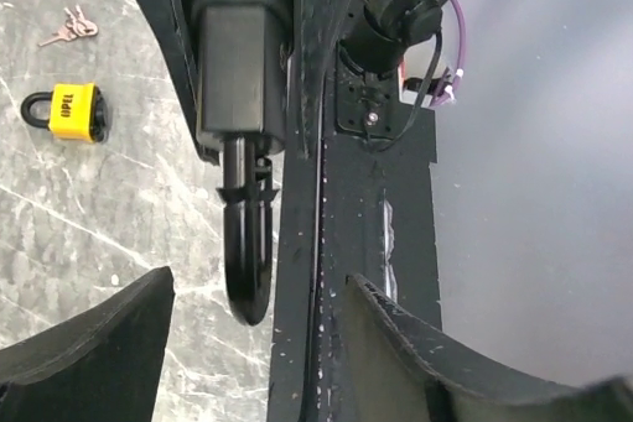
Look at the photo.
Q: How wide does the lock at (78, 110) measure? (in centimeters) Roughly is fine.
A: roughly 5 centimeters
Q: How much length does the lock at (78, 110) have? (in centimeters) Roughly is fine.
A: roughly 7 centimeters
